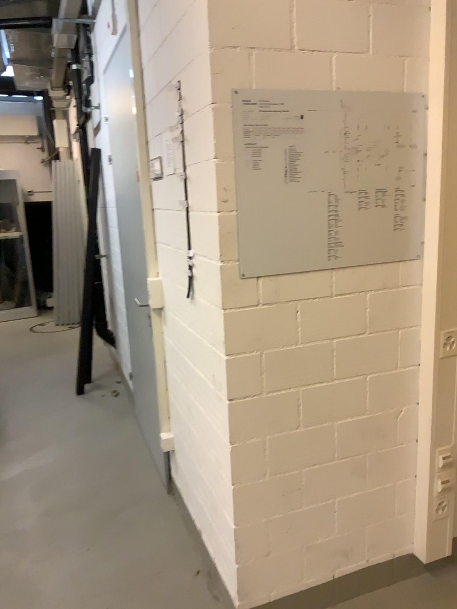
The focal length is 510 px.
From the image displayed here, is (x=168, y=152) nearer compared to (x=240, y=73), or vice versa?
(x=240, y=73)

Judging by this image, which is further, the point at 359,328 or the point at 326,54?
the point at 359,328

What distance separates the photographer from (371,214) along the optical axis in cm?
167

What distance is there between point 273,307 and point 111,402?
2.73m

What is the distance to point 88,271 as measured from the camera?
402 centimetres

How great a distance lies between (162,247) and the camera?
7.07ft

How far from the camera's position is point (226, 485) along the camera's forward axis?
1648 millimetres

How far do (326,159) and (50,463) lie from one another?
2478mm

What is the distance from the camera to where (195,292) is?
1.75 metres

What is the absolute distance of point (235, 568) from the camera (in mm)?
1735

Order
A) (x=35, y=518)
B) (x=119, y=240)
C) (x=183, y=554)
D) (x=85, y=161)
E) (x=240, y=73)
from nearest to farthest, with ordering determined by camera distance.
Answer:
1. (x=240, y=73)
2. (x=183, y=554)
3. (x=35, y=518)
4. (x=119, y=240)
5. (x=85, y=161)

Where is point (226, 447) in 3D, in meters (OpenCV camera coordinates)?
(0.00, 0.48, 1.61)

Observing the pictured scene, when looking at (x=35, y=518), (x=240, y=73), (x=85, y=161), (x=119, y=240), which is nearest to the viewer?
(x=240, y=73)

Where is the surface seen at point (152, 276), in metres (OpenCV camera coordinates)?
(-0.34, -0.10, 2.31)

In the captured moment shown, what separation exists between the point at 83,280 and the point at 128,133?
175cm

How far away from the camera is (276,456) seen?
1693 millimetres

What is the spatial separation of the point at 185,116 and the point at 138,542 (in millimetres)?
1859

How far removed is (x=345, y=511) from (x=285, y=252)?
991 mm

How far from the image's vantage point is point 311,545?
1.81 meters

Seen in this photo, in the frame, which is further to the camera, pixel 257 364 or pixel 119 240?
pixel 119 240

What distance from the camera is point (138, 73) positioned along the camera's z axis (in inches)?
82.4

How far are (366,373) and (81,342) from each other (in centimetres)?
294

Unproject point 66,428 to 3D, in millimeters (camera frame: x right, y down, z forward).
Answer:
(-1123, 911, 3541)
